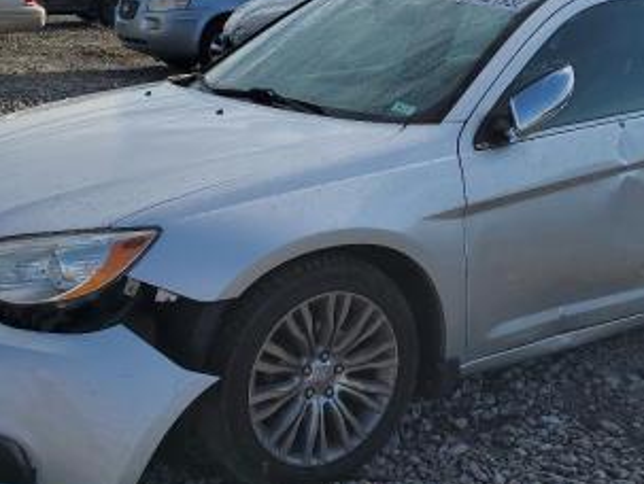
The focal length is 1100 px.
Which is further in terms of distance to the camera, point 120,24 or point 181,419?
point 120,24

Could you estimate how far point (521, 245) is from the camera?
142 inches

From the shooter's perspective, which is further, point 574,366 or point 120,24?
point 120,24

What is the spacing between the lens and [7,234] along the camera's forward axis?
3.09 metres

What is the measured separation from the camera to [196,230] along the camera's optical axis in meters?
3.04

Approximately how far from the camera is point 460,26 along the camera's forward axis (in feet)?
13.0

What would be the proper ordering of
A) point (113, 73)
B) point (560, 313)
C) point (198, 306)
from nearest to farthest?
point (198, 306), point (560, 313), point (113, 73)

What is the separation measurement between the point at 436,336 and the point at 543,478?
59 cm

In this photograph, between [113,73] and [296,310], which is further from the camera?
[113,73]

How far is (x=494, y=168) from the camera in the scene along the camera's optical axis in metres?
3.53

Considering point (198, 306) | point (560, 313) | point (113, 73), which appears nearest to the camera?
point (198, 306)

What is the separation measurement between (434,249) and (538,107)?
58 cm

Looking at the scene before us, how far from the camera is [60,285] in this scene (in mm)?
2973

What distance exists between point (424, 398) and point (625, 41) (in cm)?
151

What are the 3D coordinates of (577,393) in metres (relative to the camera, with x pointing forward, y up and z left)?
(4.23, -0.59, -1.00)

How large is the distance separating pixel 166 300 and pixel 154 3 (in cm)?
1036

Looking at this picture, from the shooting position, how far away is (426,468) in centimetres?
364

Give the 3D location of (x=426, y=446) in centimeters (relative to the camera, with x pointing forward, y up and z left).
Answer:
(378, -71, -36)

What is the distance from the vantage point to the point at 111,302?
9.78 feet

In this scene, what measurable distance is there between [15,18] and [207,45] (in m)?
3.22

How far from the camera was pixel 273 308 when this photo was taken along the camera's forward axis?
3132 millimetres

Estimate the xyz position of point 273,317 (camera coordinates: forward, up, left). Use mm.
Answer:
(3140, -216, 138)

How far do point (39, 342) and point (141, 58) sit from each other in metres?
12.5
